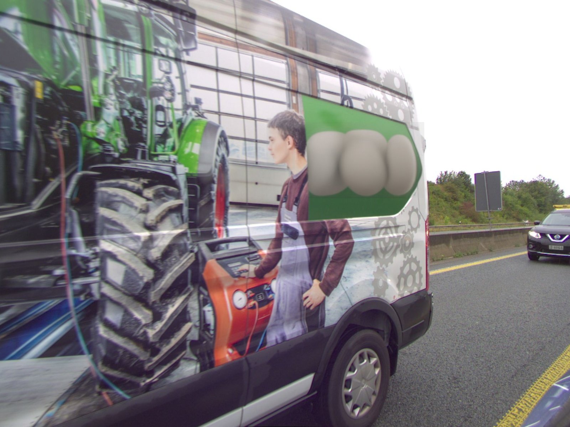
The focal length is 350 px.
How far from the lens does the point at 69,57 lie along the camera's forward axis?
49.1 inches

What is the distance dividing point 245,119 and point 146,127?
419 mm

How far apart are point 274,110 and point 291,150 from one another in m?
0.39

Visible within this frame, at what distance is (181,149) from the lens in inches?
60.3

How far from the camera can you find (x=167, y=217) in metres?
1.53

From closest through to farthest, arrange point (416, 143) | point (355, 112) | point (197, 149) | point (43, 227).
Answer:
1. point (43, 227)
2. point (197, 149)
3. point (355, 112)
4. point (416, 143)

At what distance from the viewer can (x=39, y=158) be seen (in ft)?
3.73

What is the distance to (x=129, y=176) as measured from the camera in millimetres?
1408

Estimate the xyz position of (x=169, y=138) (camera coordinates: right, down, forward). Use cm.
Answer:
(-44, -28, 133)

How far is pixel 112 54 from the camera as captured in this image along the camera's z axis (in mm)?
1260

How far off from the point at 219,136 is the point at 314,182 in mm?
598

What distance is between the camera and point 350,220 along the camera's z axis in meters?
2.14

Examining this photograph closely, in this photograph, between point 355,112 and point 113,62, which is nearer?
point 113,62

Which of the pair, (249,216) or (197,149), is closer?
(197,149)

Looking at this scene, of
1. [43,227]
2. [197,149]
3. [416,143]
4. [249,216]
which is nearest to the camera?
[43,227]

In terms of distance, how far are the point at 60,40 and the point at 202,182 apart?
2.22 feet

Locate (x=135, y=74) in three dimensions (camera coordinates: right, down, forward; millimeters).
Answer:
(-564, -505, 1319)

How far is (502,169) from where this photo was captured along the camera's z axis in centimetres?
1830

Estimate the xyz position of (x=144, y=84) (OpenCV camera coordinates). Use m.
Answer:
(-0.53, -0.47, 1.32)

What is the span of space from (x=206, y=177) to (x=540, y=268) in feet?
35.7

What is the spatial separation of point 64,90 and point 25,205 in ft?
1.28

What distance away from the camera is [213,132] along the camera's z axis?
1.47 m

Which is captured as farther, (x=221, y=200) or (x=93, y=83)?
(x=221, y=200)
